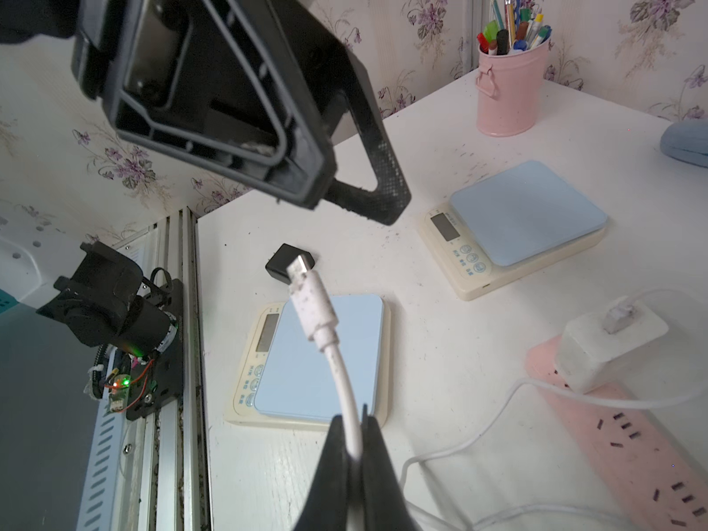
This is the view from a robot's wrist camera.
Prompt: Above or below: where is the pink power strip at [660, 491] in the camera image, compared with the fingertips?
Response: below

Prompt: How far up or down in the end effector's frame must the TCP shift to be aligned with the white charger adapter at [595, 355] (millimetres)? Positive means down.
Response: 51

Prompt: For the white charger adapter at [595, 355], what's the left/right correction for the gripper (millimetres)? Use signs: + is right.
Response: 160

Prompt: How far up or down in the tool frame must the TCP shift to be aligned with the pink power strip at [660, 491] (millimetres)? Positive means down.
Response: 120

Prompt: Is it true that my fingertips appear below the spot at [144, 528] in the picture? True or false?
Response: false

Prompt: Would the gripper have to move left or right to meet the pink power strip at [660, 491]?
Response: right

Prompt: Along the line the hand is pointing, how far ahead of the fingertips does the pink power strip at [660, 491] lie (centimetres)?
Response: 5

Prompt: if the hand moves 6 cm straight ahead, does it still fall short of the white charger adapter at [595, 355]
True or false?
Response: true

